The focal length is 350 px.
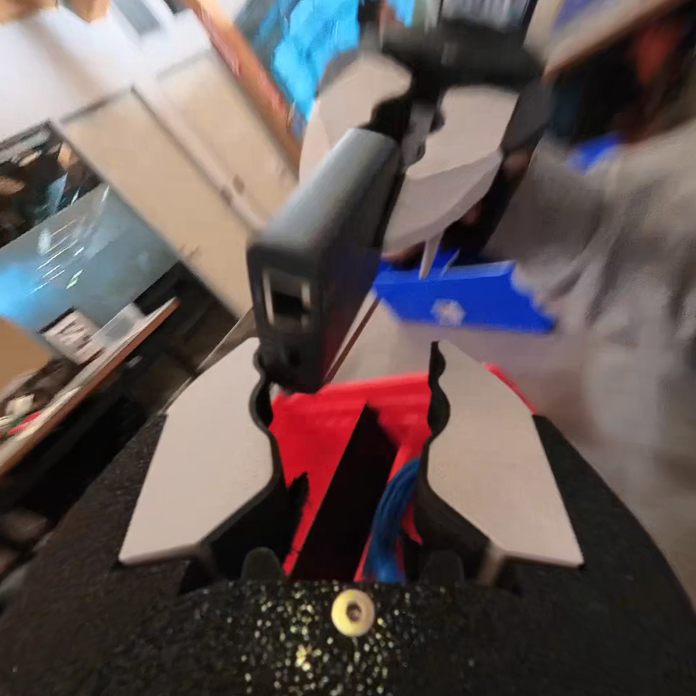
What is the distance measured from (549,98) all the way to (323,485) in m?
0.407

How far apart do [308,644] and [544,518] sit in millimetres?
47

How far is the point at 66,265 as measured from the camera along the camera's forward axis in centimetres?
328.7

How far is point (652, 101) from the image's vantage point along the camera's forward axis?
1550 millimetres

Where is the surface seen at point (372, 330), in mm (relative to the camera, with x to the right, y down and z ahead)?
(46, -27, 651)

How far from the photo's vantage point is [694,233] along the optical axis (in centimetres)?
22.0

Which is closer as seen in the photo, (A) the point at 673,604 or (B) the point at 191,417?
(A) the point at 673,604

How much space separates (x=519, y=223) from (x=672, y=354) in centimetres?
15.8

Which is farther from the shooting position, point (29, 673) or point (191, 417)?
point (191, 417)

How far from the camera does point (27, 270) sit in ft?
10.164

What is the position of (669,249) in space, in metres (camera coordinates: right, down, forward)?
(0.200, -0.060, 0.223)

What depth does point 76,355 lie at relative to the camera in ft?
7.357

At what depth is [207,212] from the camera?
426.8cm

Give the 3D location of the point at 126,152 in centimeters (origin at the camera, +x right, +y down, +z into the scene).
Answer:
(-225.3, -195.7, 373.0)

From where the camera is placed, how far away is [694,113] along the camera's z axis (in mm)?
1791

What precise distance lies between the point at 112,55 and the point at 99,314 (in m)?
2.591

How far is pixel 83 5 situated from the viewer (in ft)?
11.210

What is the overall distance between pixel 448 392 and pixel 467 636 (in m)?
0.060

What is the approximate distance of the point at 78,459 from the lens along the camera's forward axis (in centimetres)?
150.7

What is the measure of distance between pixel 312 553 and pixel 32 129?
14.646ft
